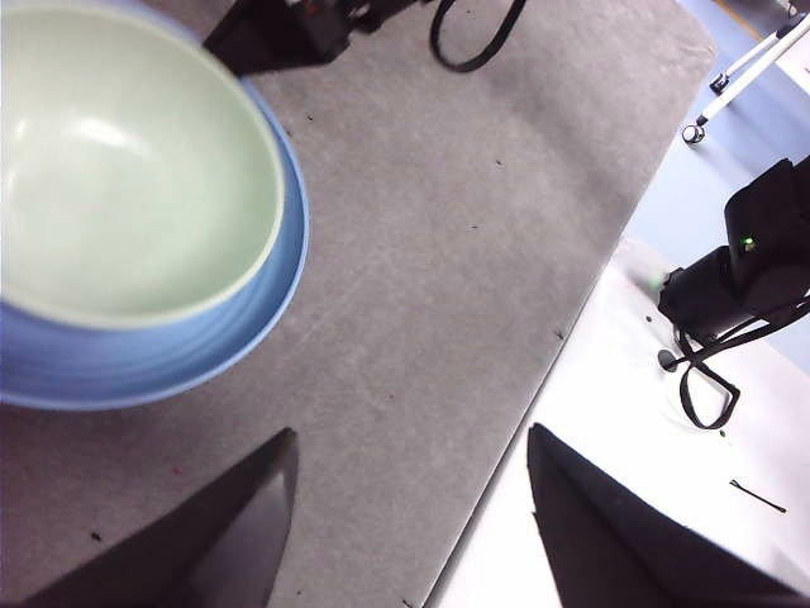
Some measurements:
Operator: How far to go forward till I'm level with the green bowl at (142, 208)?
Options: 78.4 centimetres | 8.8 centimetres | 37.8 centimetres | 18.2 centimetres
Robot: 18.2 centimetres
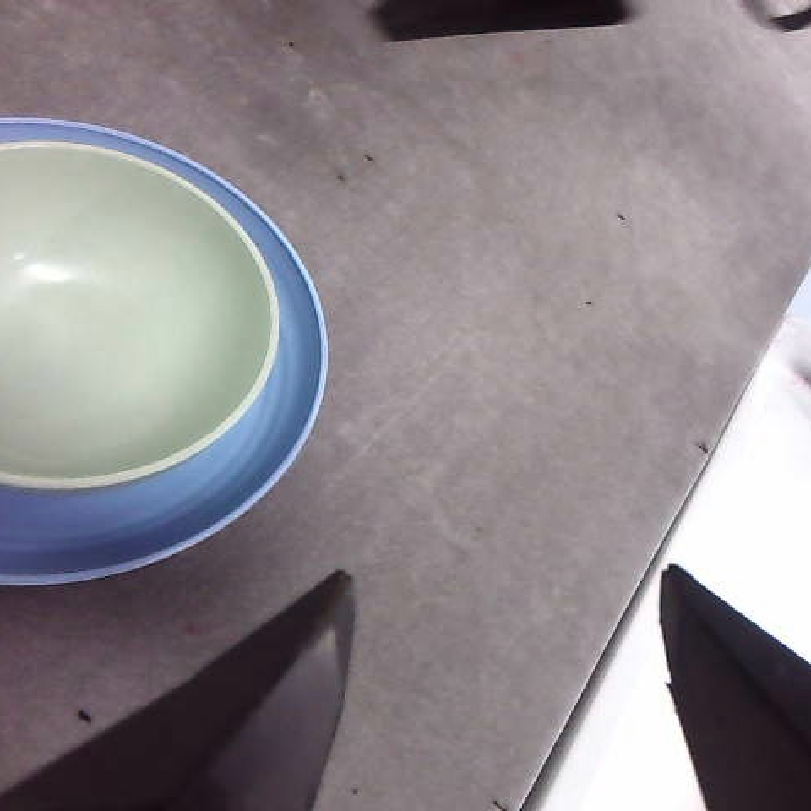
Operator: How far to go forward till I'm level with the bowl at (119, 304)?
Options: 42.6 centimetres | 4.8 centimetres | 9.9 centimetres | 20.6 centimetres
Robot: 20.6 centimetres
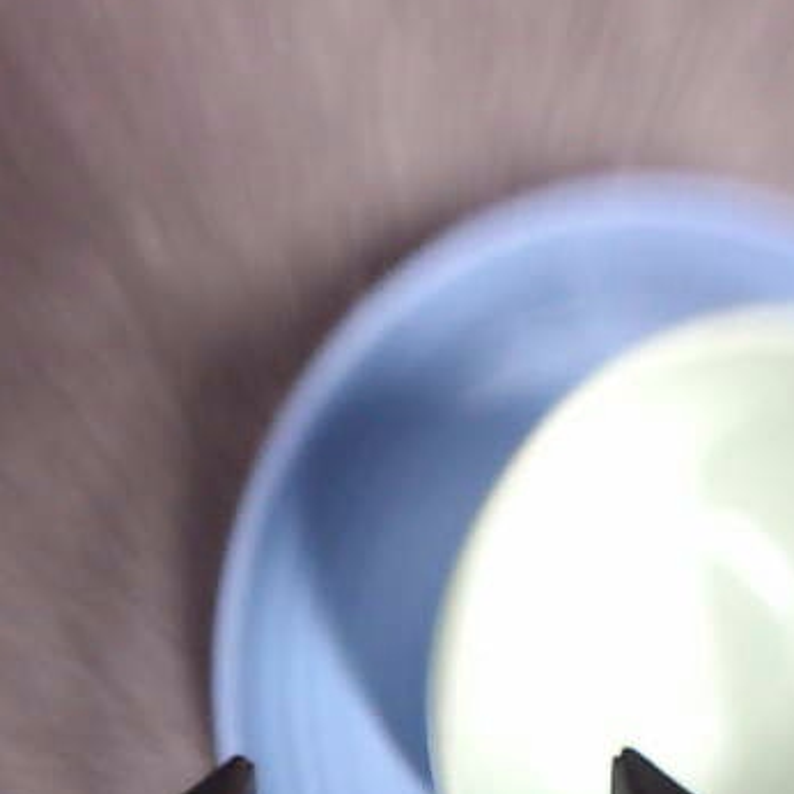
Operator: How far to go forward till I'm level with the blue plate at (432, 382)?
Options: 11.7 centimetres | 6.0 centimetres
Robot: 11.7 centimetres
